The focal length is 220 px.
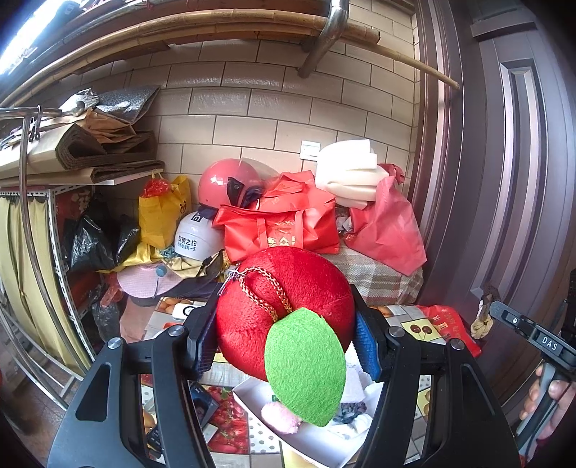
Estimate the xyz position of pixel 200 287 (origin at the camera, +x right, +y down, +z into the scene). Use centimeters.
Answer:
(-28.2, 17.3, 69.4)

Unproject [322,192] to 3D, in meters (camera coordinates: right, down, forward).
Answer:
(0.125, -0.143, 0.720)

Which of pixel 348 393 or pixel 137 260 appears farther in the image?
pixel 137 260

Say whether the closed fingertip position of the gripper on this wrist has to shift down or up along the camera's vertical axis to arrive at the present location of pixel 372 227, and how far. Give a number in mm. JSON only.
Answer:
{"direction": "up", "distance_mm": 61}

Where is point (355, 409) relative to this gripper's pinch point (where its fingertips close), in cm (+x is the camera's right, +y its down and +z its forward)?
(13.3, 29.3, 17.6)

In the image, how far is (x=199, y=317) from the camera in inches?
3.17

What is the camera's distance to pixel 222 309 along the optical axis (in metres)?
0.083

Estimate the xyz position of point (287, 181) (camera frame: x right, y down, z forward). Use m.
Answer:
(0.011, -0.194, 0.778)

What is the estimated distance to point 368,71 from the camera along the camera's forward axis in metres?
0.800

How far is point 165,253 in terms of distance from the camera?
0.768m

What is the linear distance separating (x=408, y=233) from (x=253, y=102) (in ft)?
2.658

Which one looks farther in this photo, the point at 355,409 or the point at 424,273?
the point at 424,273

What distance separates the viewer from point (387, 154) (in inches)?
37.44

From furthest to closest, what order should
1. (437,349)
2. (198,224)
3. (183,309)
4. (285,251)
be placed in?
(198,224) > (183,309) > (285,251) > (437,349)

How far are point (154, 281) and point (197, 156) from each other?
21.89 inches

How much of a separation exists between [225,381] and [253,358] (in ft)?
1.365

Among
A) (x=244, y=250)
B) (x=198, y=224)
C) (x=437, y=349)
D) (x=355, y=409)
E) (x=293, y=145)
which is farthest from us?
(x=293, y=145)

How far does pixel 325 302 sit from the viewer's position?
82 millimetres

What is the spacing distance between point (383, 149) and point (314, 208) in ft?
1.867

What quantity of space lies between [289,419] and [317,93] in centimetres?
110.3

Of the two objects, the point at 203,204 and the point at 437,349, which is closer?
the point at 437,349

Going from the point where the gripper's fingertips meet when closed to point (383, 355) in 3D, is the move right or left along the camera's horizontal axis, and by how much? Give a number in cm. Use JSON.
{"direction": "right", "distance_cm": 3.5}

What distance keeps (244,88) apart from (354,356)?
3.456 feet

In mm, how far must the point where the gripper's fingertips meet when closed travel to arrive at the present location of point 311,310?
53

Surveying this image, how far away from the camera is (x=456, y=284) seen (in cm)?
74.7

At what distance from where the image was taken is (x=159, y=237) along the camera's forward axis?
732 mm

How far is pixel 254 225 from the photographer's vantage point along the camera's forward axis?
67.6 cm
